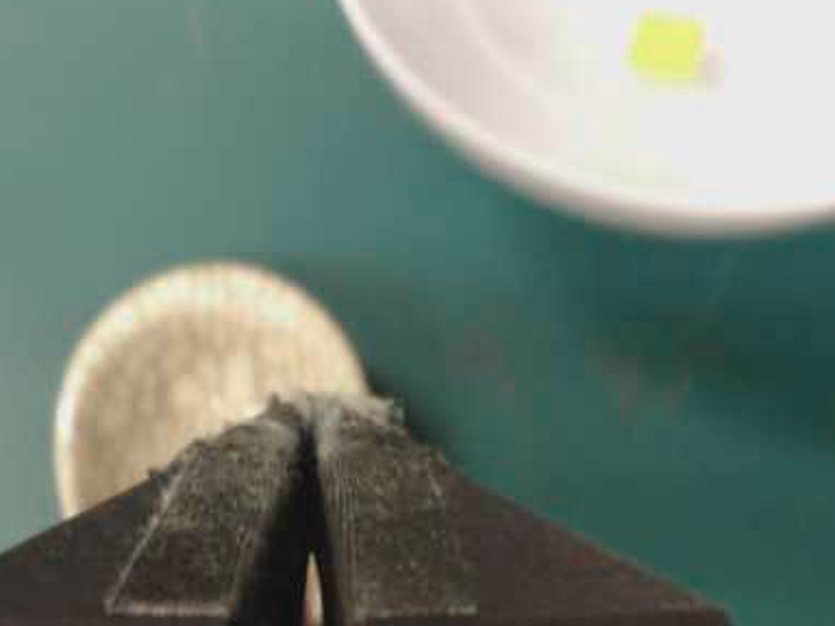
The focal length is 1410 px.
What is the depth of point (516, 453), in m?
0.310
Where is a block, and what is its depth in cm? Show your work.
Position in the image: (668, 48)
Edge pixels: (632, 43), (703, 51)
Span in pixels = √((703 − 632)² + (51 − 43)²) = 71 px
Physical span ≈ 1.6 cm
Distance from the camera = focal length × physical span ÷ span in pixels = 1410 × 1.6 ÷ 71 = 31.8 cm
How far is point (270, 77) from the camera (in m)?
0.353
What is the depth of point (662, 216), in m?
0.260
